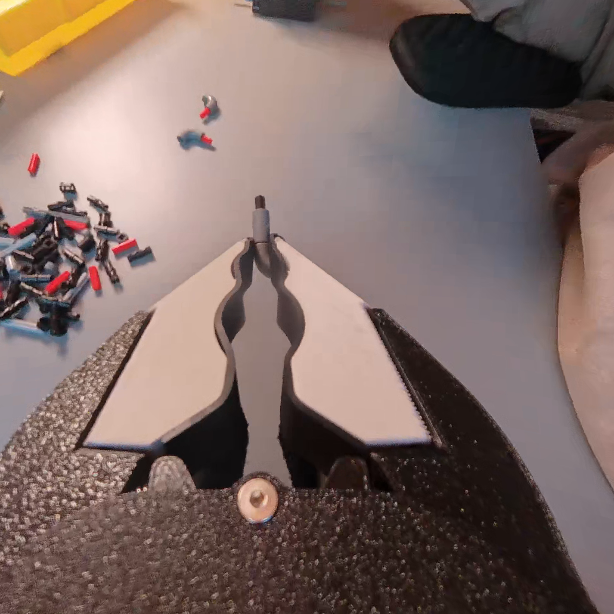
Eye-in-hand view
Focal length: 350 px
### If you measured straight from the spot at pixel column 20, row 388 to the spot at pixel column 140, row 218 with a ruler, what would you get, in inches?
They're about 4.8 inches apart.

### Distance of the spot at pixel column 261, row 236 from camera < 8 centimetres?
no

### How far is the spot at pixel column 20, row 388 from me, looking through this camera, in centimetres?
About 16.8 centimetres from the camera.

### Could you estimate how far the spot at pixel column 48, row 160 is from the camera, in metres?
Approximately 0.224 metres.

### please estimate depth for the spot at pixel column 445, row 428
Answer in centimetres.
I'd estimate 7.2 centimetres.

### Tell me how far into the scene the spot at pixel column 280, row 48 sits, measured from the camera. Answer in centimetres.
Maybe 32.0 centimetres.

